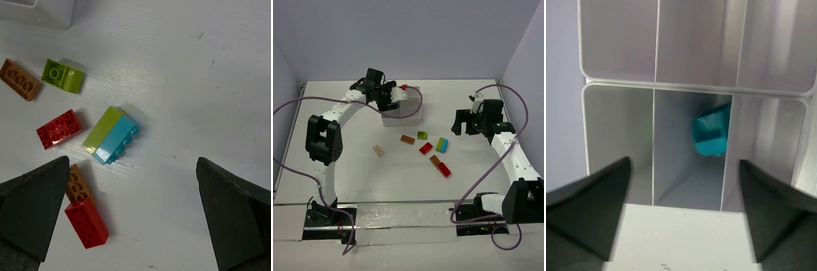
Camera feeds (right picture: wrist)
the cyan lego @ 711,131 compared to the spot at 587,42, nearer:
the spot at 587,42
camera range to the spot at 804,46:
19.6 centimeters
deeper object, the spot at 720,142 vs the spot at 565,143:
the spot at 565,143
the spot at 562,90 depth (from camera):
33.0 centimeters
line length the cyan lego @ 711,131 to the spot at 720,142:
1.4 centimeters
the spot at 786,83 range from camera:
20.8 centimeters
